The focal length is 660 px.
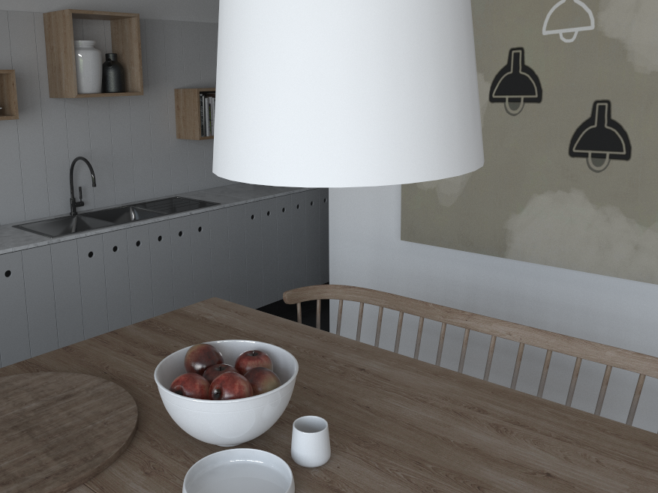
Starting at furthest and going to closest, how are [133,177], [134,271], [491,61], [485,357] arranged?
[133,177] > [134,271] > [485,357] > [491,61]

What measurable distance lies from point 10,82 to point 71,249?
37.0 inches

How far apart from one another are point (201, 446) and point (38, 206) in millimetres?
2821

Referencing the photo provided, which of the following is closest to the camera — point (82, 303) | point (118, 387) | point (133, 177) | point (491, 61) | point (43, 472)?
point (43, 472)

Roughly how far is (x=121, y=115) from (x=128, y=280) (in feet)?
3.73

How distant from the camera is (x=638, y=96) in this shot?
2.32 m

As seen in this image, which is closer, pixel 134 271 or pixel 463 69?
pixel 463 69

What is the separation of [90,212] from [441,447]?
3.08 meters

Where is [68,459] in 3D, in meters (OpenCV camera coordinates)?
(-0.54, 0.44, 1.37)

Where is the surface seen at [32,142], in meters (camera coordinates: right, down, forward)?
(-1.72, -0.60, 3.70)

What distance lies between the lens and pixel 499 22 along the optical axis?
256cm

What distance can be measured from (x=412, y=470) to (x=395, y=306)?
0.91 m

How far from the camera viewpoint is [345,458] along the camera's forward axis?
143cm

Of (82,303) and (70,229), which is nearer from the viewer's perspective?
(82,303)

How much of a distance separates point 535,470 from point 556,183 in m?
1.42

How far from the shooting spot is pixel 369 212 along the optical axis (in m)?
3.22

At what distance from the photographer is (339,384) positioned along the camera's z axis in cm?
176

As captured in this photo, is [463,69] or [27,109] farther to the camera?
[27,109]

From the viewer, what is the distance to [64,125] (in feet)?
12.6

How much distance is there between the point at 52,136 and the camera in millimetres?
3794

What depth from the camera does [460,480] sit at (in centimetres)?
136

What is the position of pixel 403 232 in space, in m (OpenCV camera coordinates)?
(0.34, -0.06, 3.05)

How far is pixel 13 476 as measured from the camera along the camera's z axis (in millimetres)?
1310
